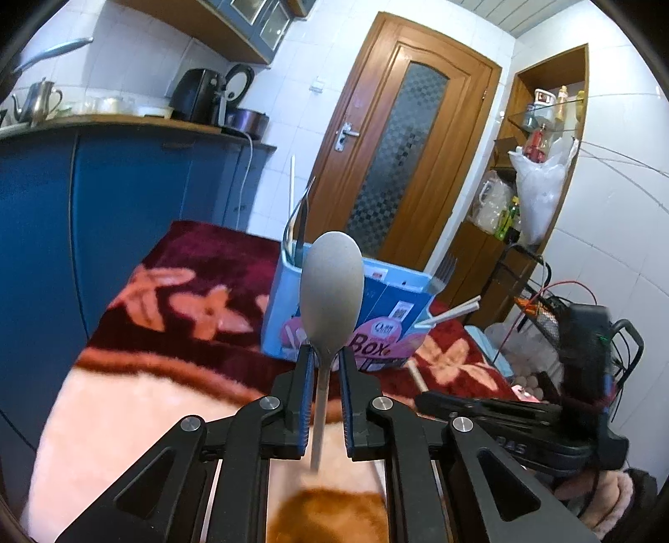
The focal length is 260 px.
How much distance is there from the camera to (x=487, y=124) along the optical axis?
47.92 inches

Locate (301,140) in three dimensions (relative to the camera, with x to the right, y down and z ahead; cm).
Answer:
(-19.0, -77.6, 138.9)

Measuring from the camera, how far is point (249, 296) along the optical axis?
326 millimetres

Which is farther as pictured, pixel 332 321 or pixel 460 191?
pixel 460 191

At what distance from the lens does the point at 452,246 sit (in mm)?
1379

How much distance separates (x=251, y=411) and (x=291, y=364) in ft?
0.604

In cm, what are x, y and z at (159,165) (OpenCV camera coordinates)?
(-49.8, -31.3, 57.3)

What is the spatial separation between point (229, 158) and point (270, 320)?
99.8 centimetres

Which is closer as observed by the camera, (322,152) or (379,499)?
(379,499)

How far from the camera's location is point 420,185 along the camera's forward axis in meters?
1.424

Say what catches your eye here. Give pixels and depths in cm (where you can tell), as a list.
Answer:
- spoon [331, 288]
- box [377, 317]: 23.8 cm

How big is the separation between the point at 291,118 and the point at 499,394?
5.215 ft

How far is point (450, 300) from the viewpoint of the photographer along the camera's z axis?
119.6cm

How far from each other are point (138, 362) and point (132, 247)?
0.604m

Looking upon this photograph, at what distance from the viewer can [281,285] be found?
22.2 centimetres

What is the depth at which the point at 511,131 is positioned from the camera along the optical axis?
3.565 ft

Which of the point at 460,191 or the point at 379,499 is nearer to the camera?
the point at 379,499

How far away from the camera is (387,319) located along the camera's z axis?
244 millimetres
